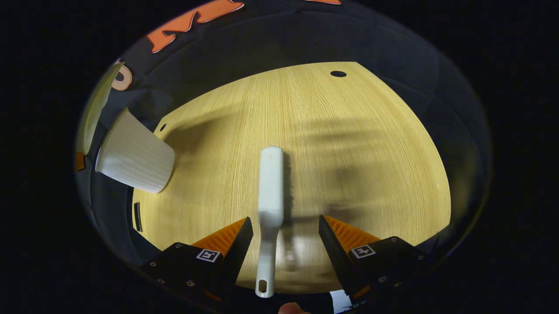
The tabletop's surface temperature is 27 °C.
**Depth of the spot at (364, 210) from the viewer in inches? Reply in plain English.**
Measured from the camera, the spot at (364, 210) is 6.3 in away.

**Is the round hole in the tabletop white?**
No, it's black.

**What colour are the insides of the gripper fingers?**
They are orange.

**Please estimate how far the spot at (364, 210) lies from the point near (270, 205). Use inches. Reply in plain English.**
As the crow flies, the spot at (364, 210) to the point near (270, 205) is 5.2 in.

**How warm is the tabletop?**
The tabletop's surface is at 27 °C.

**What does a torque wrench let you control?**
How tightly a fastener is turned

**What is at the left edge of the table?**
It is a white, tapered container that looks like a small bin or cup.

